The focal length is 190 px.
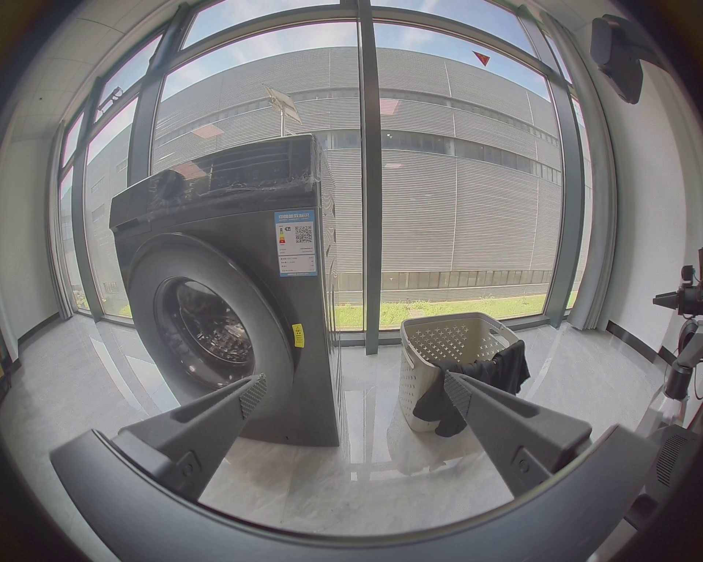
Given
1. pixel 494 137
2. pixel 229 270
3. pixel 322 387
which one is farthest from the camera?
pixel 494 137

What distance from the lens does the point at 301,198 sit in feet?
0.902

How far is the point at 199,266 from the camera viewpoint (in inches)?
10.87

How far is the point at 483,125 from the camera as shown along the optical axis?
71.4 centimetres

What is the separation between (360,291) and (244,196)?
77.9 cm

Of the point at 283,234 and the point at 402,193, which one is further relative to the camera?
the point at 402,193

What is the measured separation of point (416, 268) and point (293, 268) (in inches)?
31.27

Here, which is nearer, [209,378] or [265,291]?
[265,291]

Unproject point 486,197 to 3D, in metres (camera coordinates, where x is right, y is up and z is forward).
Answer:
(0.733, 0.454, 0.850)

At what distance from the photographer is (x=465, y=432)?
0.497 meters

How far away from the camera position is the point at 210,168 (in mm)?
252

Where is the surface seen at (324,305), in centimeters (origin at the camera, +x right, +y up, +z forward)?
(-4.8, -4.4, 33.6)

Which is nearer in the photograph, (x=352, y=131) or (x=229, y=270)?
(x=229, y=270)

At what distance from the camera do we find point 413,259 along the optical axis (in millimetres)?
955

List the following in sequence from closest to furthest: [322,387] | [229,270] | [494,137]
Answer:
[229,270], [322,387], [494,137]

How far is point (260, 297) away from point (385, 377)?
736 mm

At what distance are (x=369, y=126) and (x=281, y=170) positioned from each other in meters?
0.632

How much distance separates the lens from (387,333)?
41.77 inches

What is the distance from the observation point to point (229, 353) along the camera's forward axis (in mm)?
456

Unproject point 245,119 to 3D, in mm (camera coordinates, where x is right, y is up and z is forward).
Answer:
(-543, 836, 719)

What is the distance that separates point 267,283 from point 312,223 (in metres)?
0.132

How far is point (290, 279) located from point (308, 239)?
76 millimetres

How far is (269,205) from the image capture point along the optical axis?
10.83 inches
